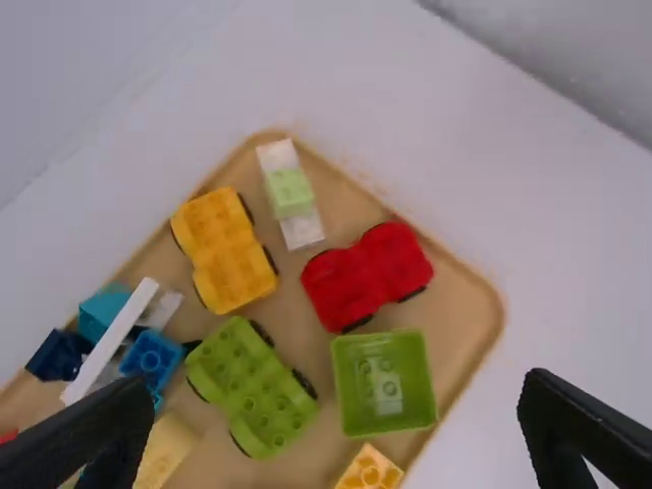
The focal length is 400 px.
### I'm teleoperating. How do I nudge the gripper in its own frame to get to the orange-yellow block at pixel <369, 472>, in m? A rough figure will do. Digits only. Count right and up and forward as positive.
[+0.02, -0.19, +0.11]

### Where does the green hollow block at pixel <384, 383> sit, left or right, with respect to the gripper?
right

